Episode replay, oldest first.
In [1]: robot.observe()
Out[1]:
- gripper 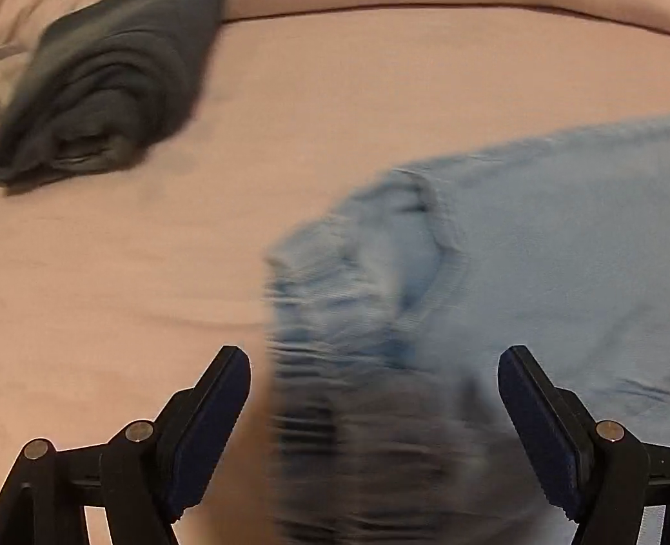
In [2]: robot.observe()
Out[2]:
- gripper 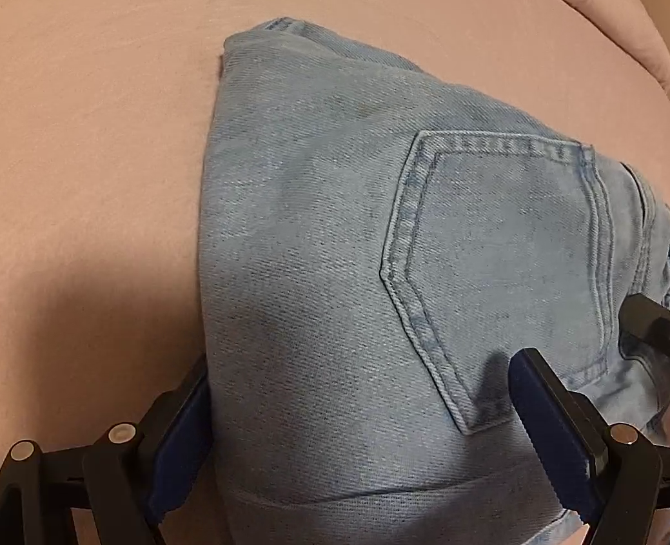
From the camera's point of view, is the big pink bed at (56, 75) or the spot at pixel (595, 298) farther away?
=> It would be the spot at pixel (595, 298).
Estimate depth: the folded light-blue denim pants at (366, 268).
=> 10.5 centimetres, roughly.
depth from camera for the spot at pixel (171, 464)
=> Somewhere near 7.0 centimetres.
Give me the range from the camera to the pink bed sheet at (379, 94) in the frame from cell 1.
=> Depth: 26.3 centimetres.
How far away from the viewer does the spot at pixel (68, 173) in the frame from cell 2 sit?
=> Estimated at 10.5 centimetres.
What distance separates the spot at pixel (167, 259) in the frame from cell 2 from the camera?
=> Approximately 11.4 centimetres.
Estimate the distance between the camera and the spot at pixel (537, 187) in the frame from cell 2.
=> Close to 12.9 centimetres.
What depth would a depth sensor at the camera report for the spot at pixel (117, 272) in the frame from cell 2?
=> 10.6 centimetres, roughly.
